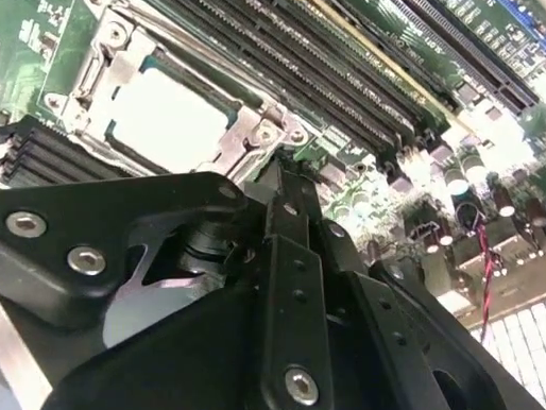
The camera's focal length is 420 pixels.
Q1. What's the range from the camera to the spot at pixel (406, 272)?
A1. Depth: 12.1 cm.

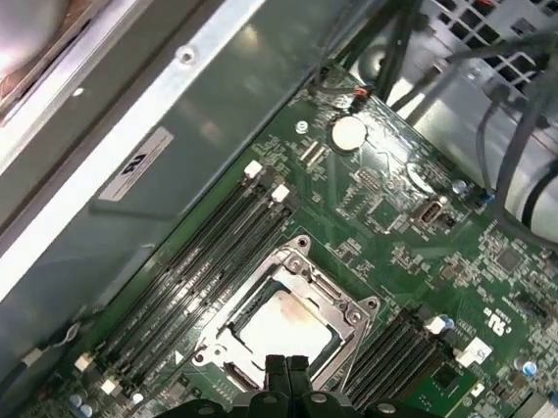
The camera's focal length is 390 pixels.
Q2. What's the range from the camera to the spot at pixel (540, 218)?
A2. Depth: 25.1 cm.

